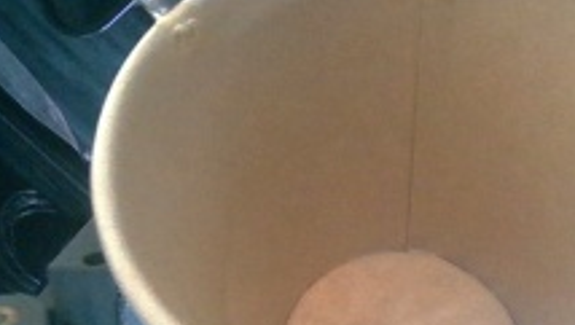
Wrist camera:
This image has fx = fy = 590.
(1) Which is the closer of the two, the paper cup at (x=415, y=189) or the surface at (x=130, y=213)?
Solution: The surface at (x=130, y=213) is in front.
(2) Is the surface at (x=431, y=114) in front of the surface at (x=345, y=291), as seen from the camera? Answer yes or no.
Solution: yes
(3) In this picture, how far from the camera is the surface at (x=133, y=208)? Report lengths in cm. A rough figure will do.
Solution: Roughly 7 cm.
(4) Estimate depth: the surface at (x=377, y=154). Report lengths in cm. A rough figure will do.
Solution: Close to 13 cm.
(5) How far does the surface at (x=374, y=178) lie from the point of view of this shot? Report lengths in cm. A rough figure will do.
Solution: Roughly 14 cm from the viewpoint.
(6) What depth would a depth sensor at the camera report for the surface at (x=441, y=143)? Report lengths in cm. A rough figure will do.
Solution: The surface at (x=441, y=143) sits about 12 cm away.
(7) Distance from the paper cup at (x=415, y=189) to the surface at (x=441, y=143)? Report lengths in cm. A rough figure will do.
Solution: Close to 2 cm.
